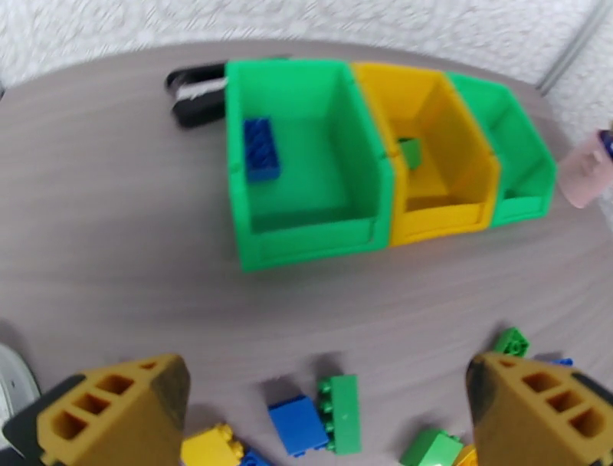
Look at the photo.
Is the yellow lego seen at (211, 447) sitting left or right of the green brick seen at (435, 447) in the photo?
left

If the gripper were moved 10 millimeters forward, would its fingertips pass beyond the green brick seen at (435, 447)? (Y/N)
N

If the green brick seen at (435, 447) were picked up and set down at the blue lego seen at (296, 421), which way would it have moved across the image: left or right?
left

